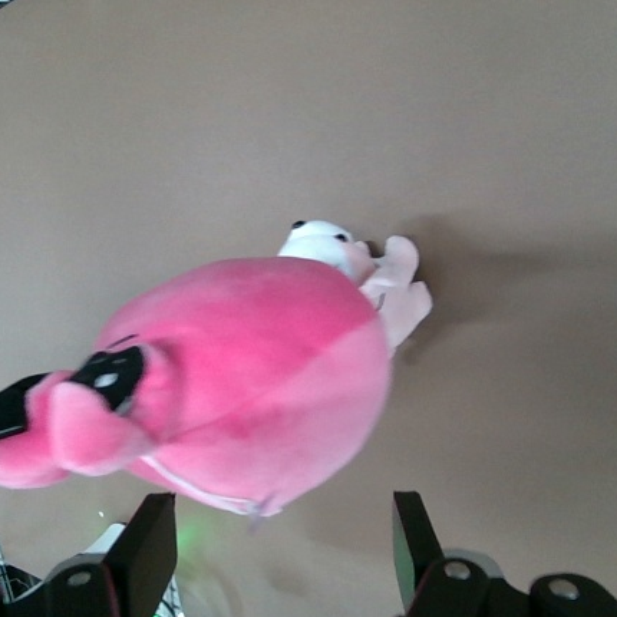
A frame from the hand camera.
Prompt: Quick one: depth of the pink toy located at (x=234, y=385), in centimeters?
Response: 25.4 cm

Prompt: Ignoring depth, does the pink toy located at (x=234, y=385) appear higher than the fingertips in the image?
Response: yes

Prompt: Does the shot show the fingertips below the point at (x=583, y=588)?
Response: no

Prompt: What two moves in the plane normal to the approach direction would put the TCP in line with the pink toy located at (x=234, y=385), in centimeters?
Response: left 2.7 cm; up 1.6 cm

